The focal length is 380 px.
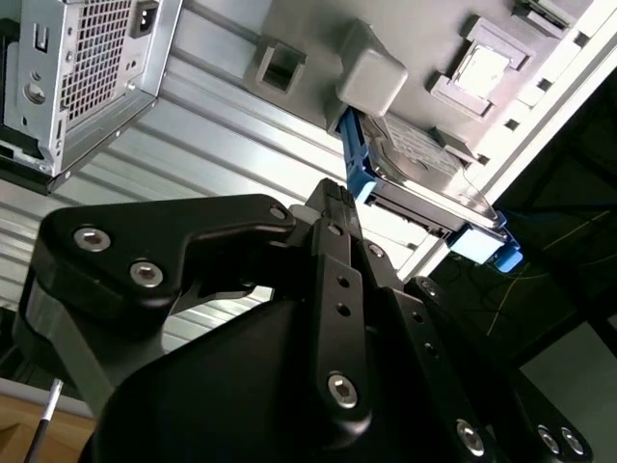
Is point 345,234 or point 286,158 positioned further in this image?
point 286,158

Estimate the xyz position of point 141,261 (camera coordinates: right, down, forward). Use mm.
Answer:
(-33, 6, 74)

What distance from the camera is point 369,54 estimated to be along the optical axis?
7.34 inches

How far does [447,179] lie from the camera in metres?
0.256

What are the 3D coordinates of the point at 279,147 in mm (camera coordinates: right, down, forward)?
(-27, -80, 370)

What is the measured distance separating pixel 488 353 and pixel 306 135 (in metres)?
0.293

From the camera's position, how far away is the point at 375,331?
3.80 inches

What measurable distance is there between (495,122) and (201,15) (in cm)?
26.9

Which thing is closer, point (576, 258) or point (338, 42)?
point (338, 42)

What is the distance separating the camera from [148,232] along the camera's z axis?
0.269 feet

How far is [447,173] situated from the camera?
0.267 meters

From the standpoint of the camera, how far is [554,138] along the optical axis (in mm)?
1175

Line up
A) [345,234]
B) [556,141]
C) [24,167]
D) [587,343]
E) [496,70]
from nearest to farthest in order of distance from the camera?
[345,234] < [24,167] < [496,70] < [556,141] < [587,343]

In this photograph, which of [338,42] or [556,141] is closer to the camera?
[338,42]

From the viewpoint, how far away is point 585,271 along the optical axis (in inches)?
58.56

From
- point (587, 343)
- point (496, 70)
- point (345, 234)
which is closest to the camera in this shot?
point (345, 234)

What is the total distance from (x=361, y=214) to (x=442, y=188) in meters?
0.177

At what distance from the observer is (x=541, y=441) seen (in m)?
0.078

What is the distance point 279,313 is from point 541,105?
1.177ft

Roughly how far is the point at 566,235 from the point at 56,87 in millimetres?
1628

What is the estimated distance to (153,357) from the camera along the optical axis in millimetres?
70

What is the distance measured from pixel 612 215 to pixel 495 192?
130.3 cm

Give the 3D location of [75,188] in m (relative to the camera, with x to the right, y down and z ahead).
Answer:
(-0.246, -0.044, 0.401)
